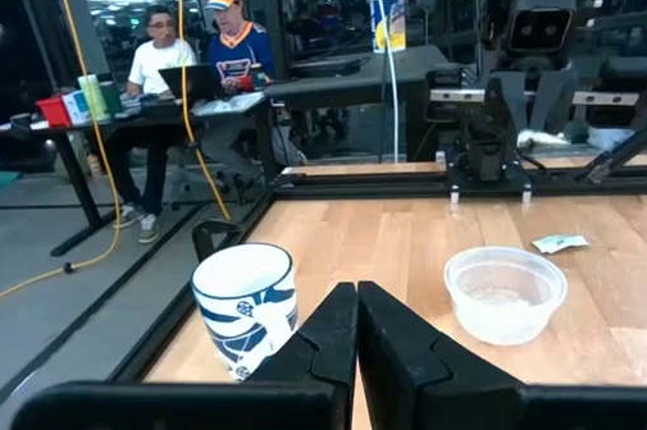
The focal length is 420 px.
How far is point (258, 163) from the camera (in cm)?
304.4
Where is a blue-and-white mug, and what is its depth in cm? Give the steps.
Pixel: (242, 277)
Endpoints: (205, 324), (295, 291)
Span in pixels = √((295 − 205)² + (324 − 291)²) = 96 px
Real span ≈ 7.7 cm
Distance = focal length × real span ÷ span in pixels = 420 × 7.7 ÷ 96 = 33.7 cm
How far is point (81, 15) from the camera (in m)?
3.26
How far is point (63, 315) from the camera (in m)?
2.04
